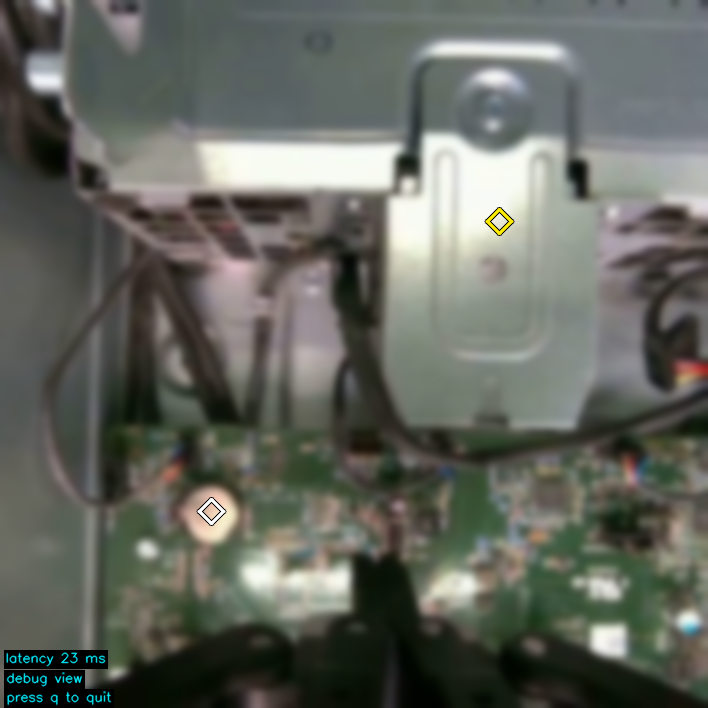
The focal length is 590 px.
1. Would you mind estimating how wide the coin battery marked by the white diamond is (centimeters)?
2.0 centimetres
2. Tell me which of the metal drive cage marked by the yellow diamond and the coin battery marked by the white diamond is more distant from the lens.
the coin battery
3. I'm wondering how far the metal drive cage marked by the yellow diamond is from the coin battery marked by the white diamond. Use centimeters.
14.0 centimetres
